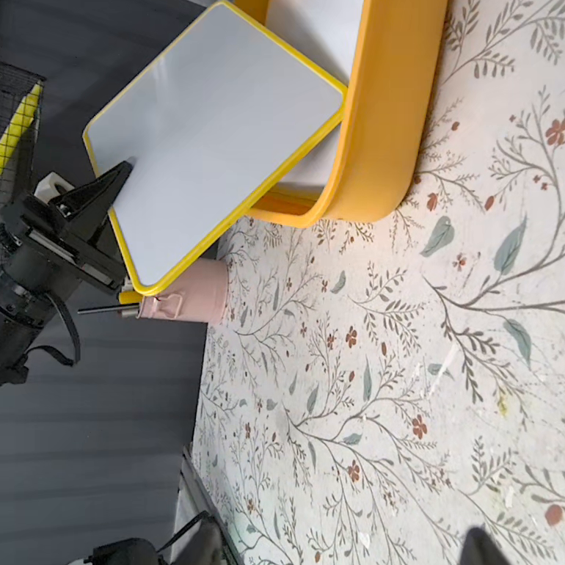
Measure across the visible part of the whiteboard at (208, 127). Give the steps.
Physical size: about 20.2 cm
Edges: (113, 219), (290, 49)
Apparent size = sqrt((290 - 113)^2 + (219 - 49)^2) = 245 px
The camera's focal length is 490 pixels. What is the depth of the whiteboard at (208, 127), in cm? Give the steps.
Depth = focal length * physical size / apparent size = 490 * 20.2 / 245 = 40.4 cm
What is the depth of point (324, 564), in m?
0.403
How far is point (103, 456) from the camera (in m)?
0.799
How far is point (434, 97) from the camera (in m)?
0.340
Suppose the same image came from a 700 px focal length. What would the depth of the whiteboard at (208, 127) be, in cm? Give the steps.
Depth = focal length * physical size / apparent size = 700 * 20.2 / 245 = 57.7 cm
